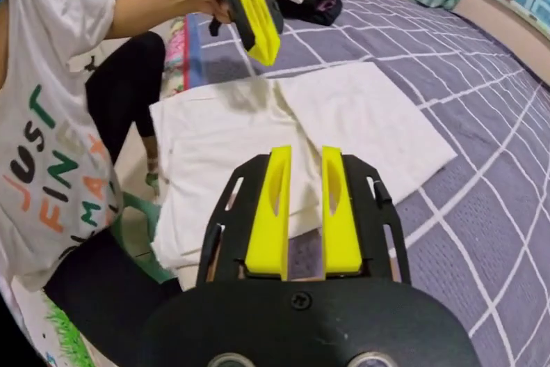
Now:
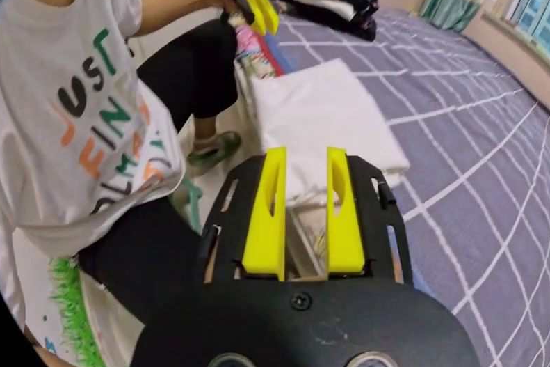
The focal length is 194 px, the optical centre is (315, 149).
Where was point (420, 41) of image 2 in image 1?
[399, 20]
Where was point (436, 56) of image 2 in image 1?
[418, 36]
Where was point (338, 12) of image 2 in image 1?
out of view
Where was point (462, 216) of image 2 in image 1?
[427, 282]
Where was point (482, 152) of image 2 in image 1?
[476, 163]
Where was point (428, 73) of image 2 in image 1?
[405, 56]
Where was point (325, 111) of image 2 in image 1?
[217, 136]
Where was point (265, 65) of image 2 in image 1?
[179, 78]
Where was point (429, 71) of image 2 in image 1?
[406, 54]
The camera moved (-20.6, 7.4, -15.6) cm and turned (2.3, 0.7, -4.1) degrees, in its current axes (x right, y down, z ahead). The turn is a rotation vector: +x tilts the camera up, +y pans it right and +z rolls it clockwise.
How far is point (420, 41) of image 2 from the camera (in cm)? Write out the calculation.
In image 1: (399, 20)
Lens distortion: too large to triangulate
Depth by eye ~ 117.5 cm
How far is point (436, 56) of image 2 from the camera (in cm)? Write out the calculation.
In image 1: (418, 36)
Lens distortion: too large to triangulate
Depth by eye ~ 105.0 cm
